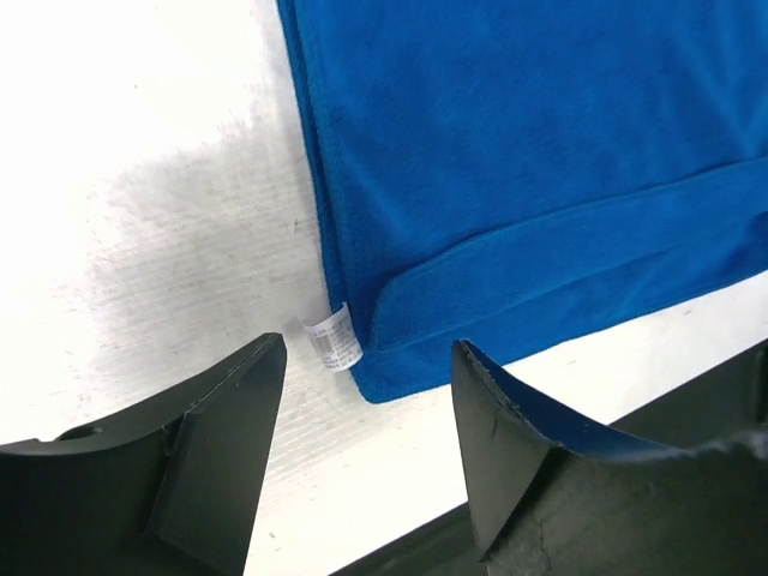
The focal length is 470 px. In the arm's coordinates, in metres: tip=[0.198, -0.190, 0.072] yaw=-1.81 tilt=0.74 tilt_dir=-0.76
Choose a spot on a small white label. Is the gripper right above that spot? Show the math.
Small white label: at (333, 339)
Spot straight below the gripper: (314, 300)
Gap right in the picture ≈ 0.005 m
Gap up in the picture ≈ -0.014 m
Picture right, in the arm's axes = (cos(yaw), sin(yaw)) = (cos(-1.81), sin(-1.81)) = (-0.237, -0.972)
Picture up, in the arm's axes = (-sin(yaw), cos(yaw)) = (0.972, -0.237)
Move = gap right · picture right + gap up · picture up = 0.005 · (-0.237, -0.972) + (-0.014) · (0.972, -0.237) = (-0.015, -0.002) m
Target = tip + move = (0.198, -0.190) + (-0.015, -0.002) = (0.183, -0.192) m
Length of the move = √((-0.015)² + (-0.002)²) = 0.015 m
Lined up (within 0.02 m)? 0.015 < 0.02, so yes
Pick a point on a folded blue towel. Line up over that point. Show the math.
Folded blue towel: at (516, 144)
Spot straight below the gripper: (314, 300)
Gap right in the picture ≈ 0.094 m
Gap up in the picture ≈ 0.065 m
Picture right, in the arm's axes = (cos(yaw), sin(yaw)) = (cos(-1.81), sin(-1.81)) = (-0.237, -0.972)
Picture up, in the arm's axes = (-sin(yaw), cos(yaw)) = (0.972, -0.237)
Move = gap right · picture right + gap up · picture up = 0.094 · (-0.237, -0.972) + 0.065 · (0.972, -0.237) = (0.041, -0.107) m
Target = tip + move = (0.198, -0.190) + (0.041, -0.107) = (0.239, -0.297) m
Length of the move = √(0.041² + (-0.107)²) = 0.115 m
Already lined up (within 0.02 m)? 0.115 ≥ 0.02, so no
